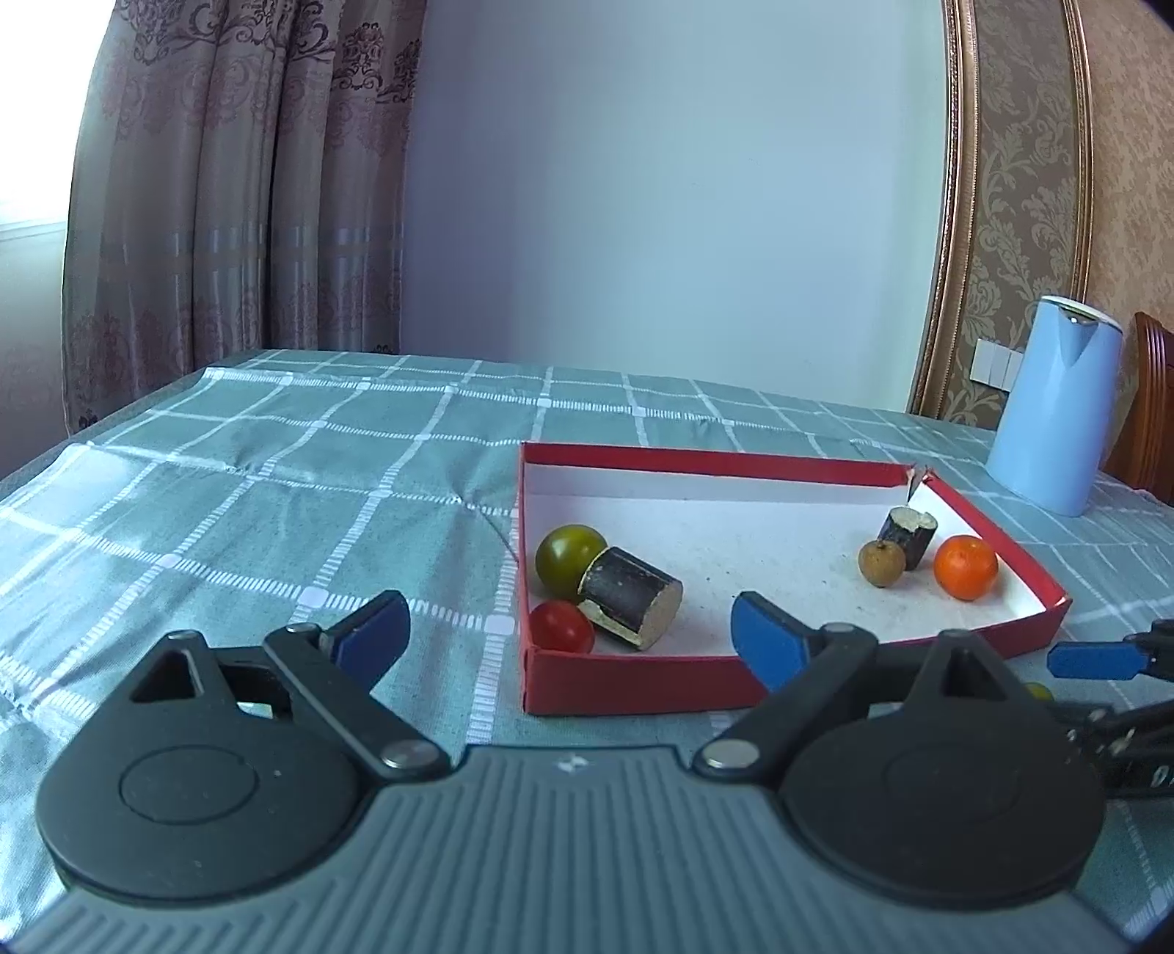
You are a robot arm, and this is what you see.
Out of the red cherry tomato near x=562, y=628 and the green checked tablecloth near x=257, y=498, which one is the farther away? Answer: The green checked tablecloth, I'd say.
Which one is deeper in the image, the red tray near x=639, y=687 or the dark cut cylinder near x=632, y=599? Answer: The dark cut cylinder, by depth.
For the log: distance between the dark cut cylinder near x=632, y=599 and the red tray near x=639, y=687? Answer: 4.0 cm
